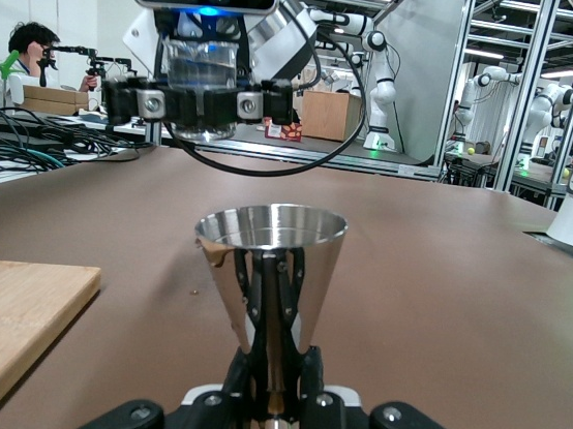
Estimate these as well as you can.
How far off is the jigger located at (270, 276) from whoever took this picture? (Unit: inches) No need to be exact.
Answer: 4 in.
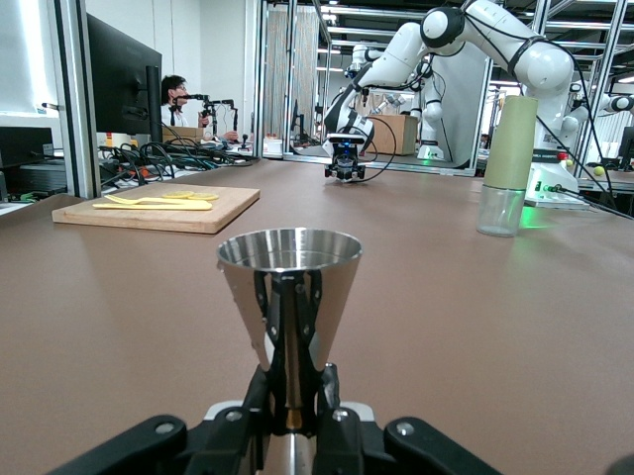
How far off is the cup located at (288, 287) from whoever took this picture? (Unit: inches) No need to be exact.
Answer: 4 in.
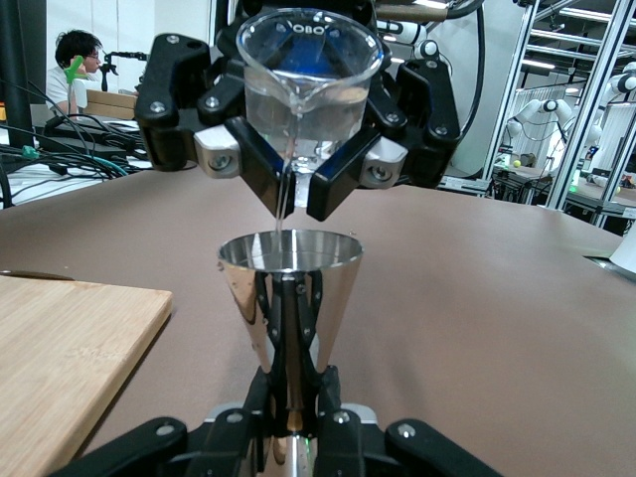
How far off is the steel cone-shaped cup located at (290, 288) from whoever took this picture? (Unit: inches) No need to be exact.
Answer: 4 in.
